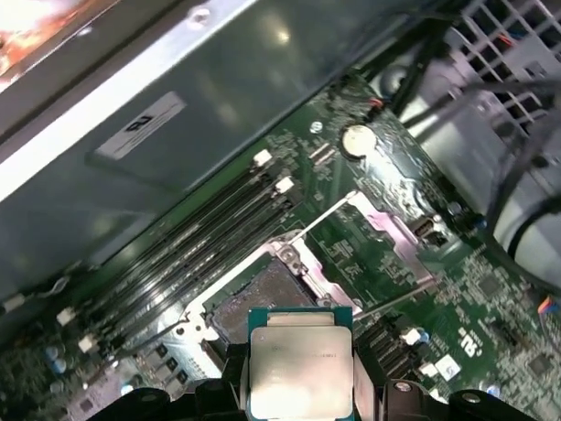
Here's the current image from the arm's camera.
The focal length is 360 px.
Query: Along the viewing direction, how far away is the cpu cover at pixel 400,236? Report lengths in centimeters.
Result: Roughly 22.8 centimeters
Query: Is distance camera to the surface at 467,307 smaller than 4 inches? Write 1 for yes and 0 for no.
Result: 0
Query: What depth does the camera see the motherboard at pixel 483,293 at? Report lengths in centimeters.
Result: Roughly 22.7 centimeters
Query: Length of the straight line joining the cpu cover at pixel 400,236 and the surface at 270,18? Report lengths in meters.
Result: Roughly 0.160 meters
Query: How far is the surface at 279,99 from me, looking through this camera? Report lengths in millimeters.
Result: Roughly 195 millimeters
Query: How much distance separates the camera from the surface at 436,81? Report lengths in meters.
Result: Roughly 0.250 meters
